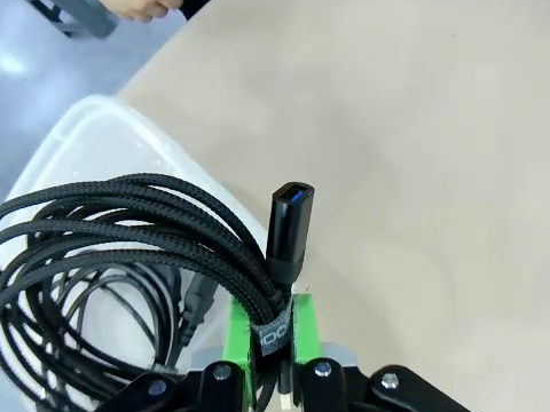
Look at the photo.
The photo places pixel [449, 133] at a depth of 307 mm.
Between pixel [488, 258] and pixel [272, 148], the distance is 197 mm.
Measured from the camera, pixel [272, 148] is 348 mm away.
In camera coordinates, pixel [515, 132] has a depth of 292 mm.
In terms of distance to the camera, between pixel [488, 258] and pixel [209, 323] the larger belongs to pixel [209, 323].
